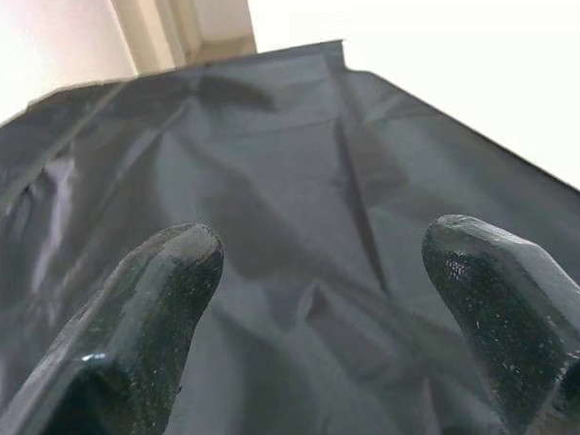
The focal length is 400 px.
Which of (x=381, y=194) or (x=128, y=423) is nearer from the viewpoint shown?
(x=128, y=423)

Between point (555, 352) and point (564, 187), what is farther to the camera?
point (564, 187)

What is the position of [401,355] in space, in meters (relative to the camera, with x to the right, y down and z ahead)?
(0.054, 0.067, 0.191)

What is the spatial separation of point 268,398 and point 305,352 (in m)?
0.029

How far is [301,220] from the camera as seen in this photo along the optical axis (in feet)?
0.880

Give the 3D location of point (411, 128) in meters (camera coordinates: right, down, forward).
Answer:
(0.114, -0.084, 0.366)

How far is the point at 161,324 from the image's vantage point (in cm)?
6.7

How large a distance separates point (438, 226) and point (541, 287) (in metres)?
0.034

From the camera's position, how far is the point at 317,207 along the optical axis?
10.96 inches

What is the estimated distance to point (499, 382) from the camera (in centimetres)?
7.3

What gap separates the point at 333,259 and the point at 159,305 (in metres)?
0.180

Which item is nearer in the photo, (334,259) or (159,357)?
(159,357)

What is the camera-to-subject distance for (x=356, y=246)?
0.812 feet

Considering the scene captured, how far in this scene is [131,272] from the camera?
0.071 meters

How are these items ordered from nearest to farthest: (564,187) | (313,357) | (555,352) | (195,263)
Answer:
(555,352) → (195,263) → (313,357) → (564,187)

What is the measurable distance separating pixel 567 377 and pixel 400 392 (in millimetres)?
135

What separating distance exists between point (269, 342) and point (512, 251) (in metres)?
0.153

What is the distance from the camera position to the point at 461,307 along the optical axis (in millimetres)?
86

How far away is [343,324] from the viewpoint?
0.680ft

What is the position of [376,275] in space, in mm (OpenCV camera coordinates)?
(50, 33, 229)

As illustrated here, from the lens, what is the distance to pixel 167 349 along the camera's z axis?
0.228 feet

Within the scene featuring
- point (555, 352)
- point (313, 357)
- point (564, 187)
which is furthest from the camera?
point (564, 187)

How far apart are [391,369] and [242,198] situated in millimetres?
156
